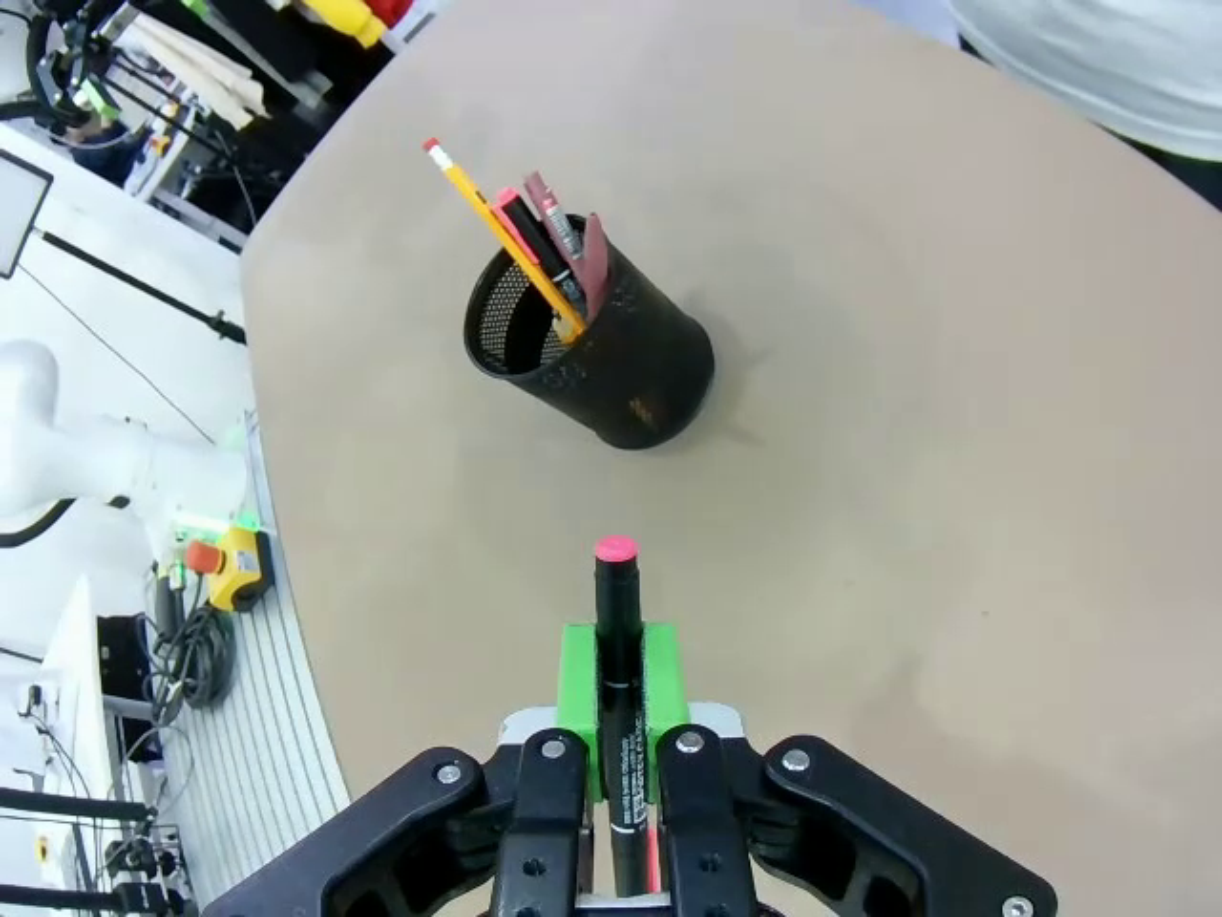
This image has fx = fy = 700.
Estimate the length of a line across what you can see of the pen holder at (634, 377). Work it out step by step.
True span ~ 12.6 cm
Edge pixels: (483, 271), (703, 398)
Apparent span = sqrt((703 - 483)**2 + (398 - 271)**2) = 254 px
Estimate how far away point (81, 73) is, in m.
0.33
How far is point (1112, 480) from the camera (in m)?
0.23
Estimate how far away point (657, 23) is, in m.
0.48
